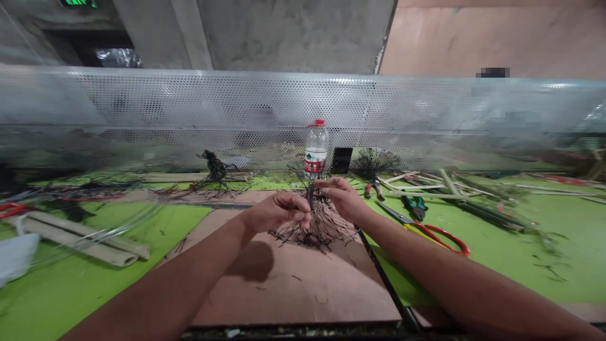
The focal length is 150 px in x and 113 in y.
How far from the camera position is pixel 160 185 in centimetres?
60.6

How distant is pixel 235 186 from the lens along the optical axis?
587 millimetres

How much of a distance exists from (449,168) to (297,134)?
94.5 centimetres

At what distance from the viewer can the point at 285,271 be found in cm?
27.6

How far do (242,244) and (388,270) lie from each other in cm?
27.8

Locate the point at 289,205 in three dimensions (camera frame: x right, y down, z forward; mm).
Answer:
(-23, 85, 276)

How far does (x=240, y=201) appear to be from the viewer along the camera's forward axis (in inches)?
20.06

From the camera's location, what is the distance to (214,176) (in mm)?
568

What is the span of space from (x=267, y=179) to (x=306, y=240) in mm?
399

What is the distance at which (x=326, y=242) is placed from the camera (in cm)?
33.7

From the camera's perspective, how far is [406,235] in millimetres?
258

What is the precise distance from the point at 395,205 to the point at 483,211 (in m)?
0.259

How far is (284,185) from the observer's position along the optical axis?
2.024 ft

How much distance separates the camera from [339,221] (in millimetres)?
402

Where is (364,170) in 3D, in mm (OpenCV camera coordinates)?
(283, -5, 669)

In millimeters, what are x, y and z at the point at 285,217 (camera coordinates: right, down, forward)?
(-27, 104, 250)

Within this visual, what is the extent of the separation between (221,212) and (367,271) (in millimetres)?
413

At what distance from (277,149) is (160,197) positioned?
71.5 centimetres
